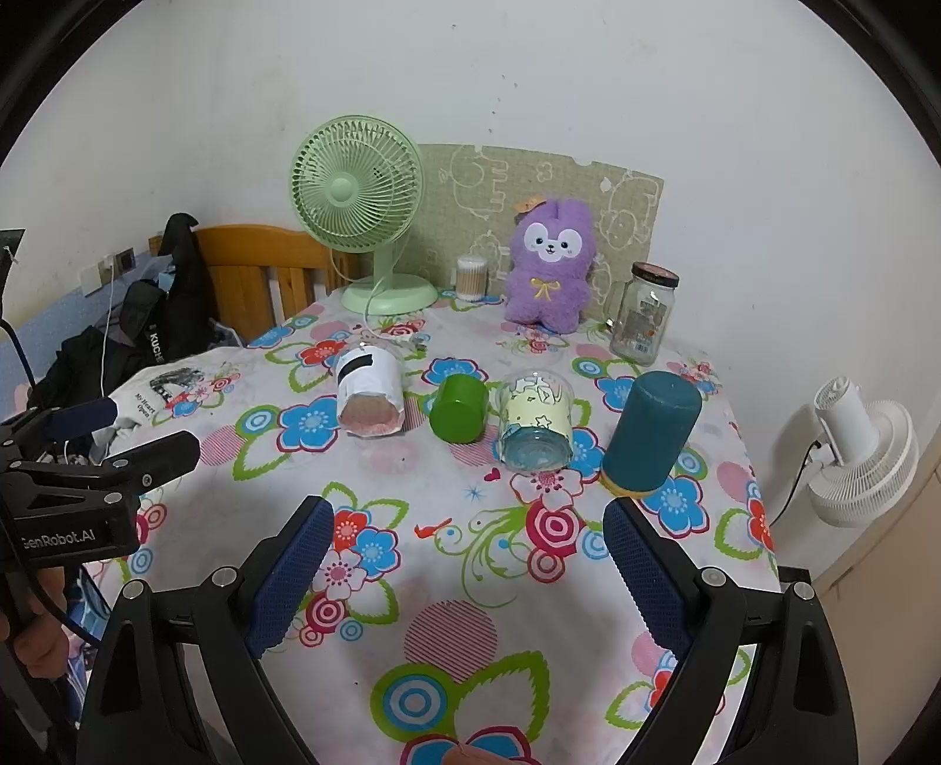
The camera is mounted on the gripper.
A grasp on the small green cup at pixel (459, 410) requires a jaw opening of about 49 mm.
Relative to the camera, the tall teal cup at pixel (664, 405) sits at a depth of 241 mm.
